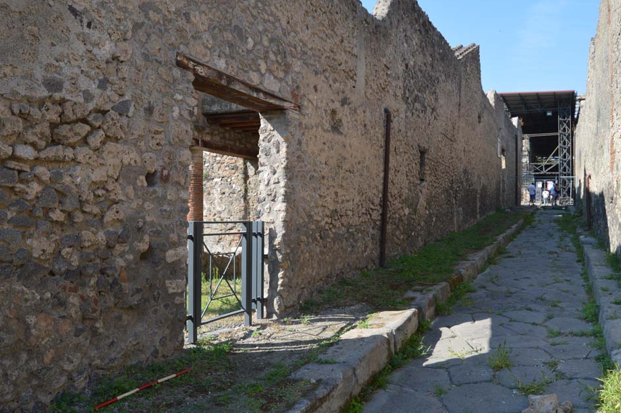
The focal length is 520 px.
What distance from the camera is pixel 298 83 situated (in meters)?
4.52

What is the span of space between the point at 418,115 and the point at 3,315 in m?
6.63

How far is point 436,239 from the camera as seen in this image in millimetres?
8862

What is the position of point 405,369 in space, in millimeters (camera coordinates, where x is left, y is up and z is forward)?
(-673, -1151, 3643)

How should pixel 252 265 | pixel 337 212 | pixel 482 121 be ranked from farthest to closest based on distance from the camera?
pixel 482 121, pixel 337 212, pixel 252 265

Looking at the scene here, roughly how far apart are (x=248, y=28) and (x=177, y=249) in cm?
177

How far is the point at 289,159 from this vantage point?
436cm

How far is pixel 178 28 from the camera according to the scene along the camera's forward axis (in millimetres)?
3187

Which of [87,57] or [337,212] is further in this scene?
[337,212]

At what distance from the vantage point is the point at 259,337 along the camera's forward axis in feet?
12.6

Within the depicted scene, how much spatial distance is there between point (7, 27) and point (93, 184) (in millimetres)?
792

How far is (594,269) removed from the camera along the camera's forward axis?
5650mm

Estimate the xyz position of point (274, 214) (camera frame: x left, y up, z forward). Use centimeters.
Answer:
(30, -7, 437)

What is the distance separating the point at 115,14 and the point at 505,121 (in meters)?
17.3

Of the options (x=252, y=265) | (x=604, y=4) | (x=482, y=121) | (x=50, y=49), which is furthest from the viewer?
(x=482, y=121)

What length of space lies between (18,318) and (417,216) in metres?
6.26

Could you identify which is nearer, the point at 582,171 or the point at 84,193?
the point at 84,193

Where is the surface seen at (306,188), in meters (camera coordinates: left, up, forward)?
(0.04, 0.16, 4.61)

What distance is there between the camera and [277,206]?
4.36m

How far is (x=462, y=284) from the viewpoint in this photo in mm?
6117

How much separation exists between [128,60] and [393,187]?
4.52 metres

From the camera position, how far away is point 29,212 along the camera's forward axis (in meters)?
2.34

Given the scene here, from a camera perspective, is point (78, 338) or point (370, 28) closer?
point (78, 338)
